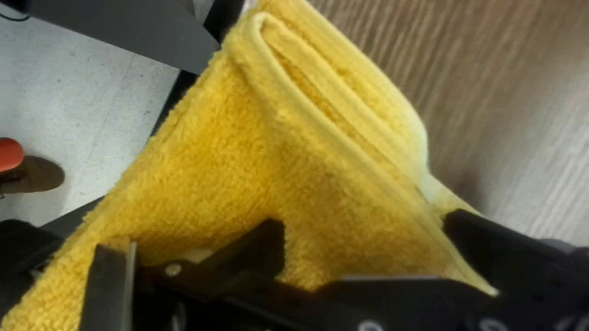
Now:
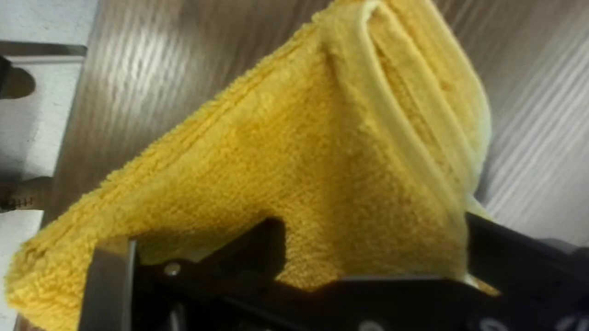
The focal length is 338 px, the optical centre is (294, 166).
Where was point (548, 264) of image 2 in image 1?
on the gripper
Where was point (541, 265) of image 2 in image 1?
on the gripper
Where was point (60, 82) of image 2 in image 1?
[89, 174]
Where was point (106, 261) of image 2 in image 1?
on the gripper
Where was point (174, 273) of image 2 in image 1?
on the gripper
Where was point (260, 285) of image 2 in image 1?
on the gripper
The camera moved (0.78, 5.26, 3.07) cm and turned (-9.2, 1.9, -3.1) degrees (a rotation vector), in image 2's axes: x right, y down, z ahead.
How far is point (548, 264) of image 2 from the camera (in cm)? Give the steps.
Same point in image 1: it moves with the camera, so can't triangulate
Estimated depth ≈ 9.7 cm
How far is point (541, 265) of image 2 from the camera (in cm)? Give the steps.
Same point in image 1: it moves with the camera, so can't triangulate
Estimated depth ≈ 9.9 cm
